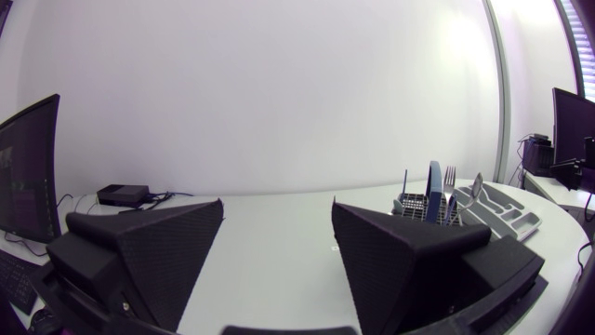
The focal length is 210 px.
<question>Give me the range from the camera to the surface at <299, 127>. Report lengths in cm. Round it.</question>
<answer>About 78 cm</answer>
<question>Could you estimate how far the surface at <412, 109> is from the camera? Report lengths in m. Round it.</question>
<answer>About 0.80 m</answer>
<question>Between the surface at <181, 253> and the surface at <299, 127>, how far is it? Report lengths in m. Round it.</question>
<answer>About 0.73 m</answer>
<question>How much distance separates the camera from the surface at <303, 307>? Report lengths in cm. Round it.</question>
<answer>About 28 cm</answer>
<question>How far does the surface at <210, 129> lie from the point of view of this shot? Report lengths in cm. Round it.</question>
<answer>About 76 cm</answer>
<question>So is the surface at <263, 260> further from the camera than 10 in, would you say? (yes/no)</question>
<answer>Yes</answer>
